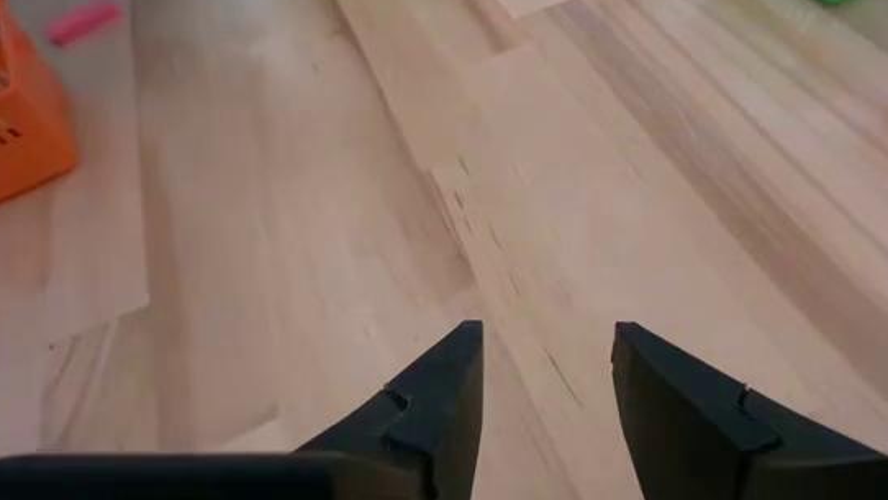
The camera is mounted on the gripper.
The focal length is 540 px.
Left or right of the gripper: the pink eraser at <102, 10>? For the pink eraser at <102, 10>, it's left.
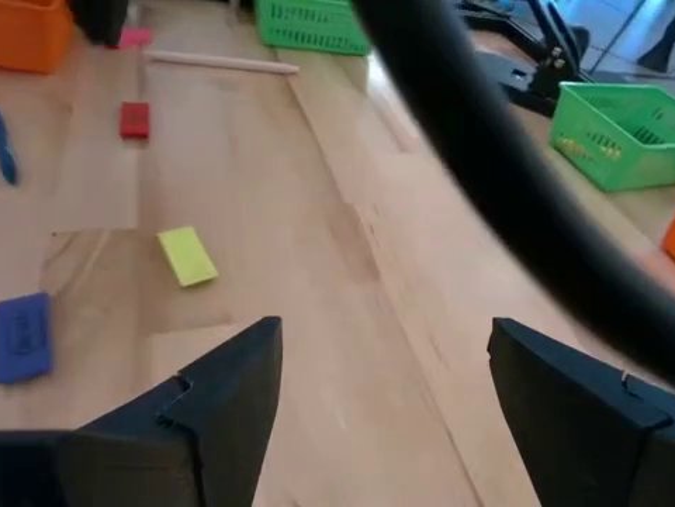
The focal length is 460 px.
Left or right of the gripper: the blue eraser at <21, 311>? For the blue eraser at <21, 311>, it's left.
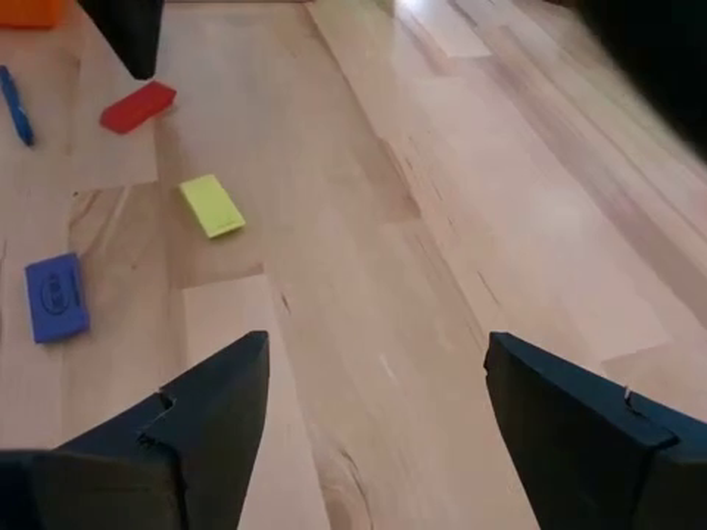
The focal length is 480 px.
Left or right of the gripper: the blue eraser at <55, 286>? For the blue eraser at <55, 286>, it's left.
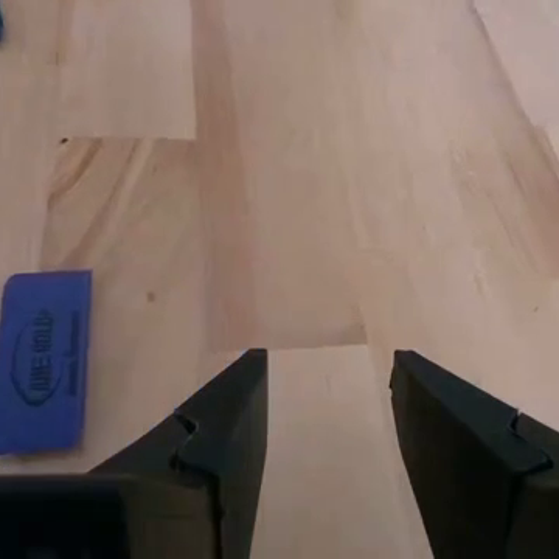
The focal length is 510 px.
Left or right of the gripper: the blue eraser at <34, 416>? For the blue eraser at <34, 416>, it's left.
